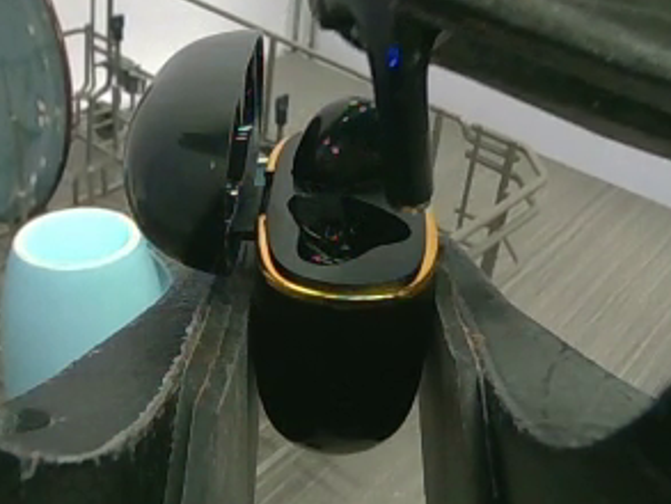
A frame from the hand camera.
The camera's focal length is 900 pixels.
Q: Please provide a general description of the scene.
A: A gripper holds an open, glossy black case with a gold-coloured rim between its two dark jaws, and a black piece with a small blue light is positioned above the case. A light blue, cup-like object stands to the left, beside part of a rounded, translucent object. A wire rack rests on a grey, wood-grained surface in the background.
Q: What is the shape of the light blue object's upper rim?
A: The upper rim is round.
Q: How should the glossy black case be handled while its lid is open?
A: Gently, without straining the hinge.
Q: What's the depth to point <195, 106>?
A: Roughly 108 millimetres.
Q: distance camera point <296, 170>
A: It's about 121 millimetres away.
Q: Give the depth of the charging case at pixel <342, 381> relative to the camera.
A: About 116 millimetres.
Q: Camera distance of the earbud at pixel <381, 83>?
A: That's 95 millimetres.
